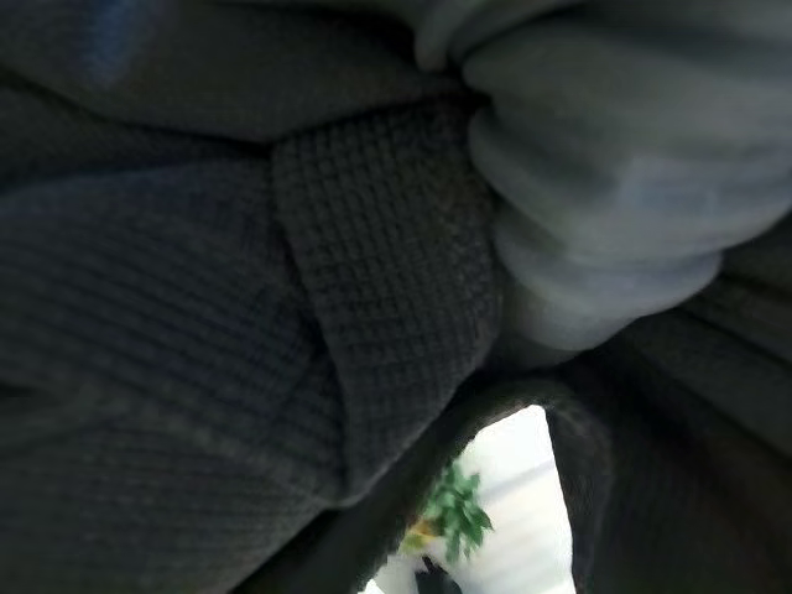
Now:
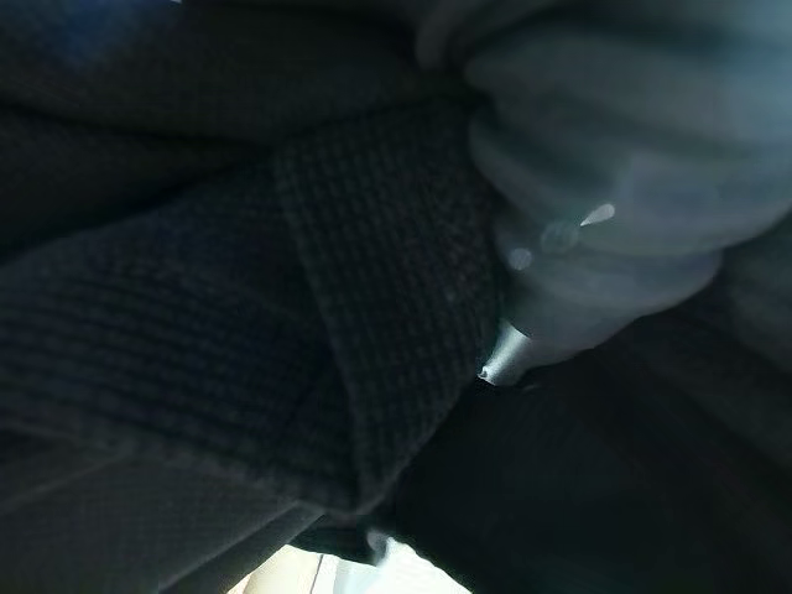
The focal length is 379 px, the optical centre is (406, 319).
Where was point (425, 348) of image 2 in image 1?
moved
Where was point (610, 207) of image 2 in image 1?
moved
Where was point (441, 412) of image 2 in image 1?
on the gripper
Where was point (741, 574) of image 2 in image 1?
out of view
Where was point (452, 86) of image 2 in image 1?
on the gripper
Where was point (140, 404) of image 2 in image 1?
on the gripper
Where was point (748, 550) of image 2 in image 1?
out of view
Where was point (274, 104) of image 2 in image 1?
on the gripper
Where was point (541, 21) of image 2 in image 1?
on the gripper
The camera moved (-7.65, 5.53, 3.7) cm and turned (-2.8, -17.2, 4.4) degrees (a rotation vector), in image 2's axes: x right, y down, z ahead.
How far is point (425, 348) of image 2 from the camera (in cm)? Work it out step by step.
In image 1: it moved, so can't triangulate
Estimated depth ~ 6.1 cm
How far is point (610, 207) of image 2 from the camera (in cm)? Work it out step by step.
In image 1: it moved, so can't triangulate
Estimated depth ~ 5.3 cm
